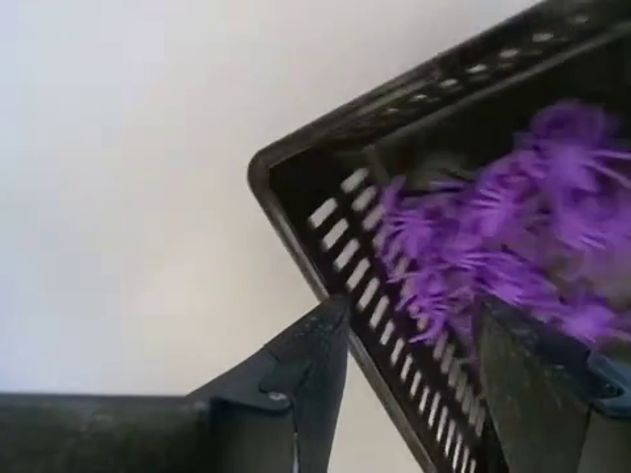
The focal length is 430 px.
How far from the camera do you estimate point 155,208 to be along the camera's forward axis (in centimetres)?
15.2

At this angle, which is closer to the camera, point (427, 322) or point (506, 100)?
point (506, 100)

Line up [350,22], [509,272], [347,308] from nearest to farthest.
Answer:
[347,308] → [350,22] → [509,272]

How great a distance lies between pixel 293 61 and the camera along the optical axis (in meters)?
0.131

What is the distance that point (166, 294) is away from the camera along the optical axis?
6.46 inches

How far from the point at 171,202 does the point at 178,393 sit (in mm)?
82

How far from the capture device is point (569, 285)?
147 mm

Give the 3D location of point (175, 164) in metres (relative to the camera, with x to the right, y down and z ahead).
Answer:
(-0.046, -0.024, 0.146)

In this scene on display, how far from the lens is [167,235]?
0.156 meters

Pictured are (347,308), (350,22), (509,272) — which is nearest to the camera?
(347,308)

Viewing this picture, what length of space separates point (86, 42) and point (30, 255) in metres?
0.079

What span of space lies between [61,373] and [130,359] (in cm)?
3.1

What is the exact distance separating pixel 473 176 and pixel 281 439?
111 millimetres

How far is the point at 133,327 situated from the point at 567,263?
0.165 m

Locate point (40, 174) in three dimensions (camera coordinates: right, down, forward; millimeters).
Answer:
(-92, -21, 152)

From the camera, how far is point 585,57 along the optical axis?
122mm

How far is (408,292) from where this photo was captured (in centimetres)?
15.5

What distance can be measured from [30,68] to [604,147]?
0.184 meters

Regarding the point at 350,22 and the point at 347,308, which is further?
the point at 350,22

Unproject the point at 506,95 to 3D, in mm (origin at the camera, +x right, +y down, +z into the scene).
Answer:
(60, -45, 129)

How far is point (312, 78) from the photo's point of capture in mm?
132

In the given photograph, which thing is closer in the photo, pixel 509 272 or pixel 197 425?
pixel 197 425

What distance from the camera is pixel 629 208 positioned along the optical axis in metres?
0.137
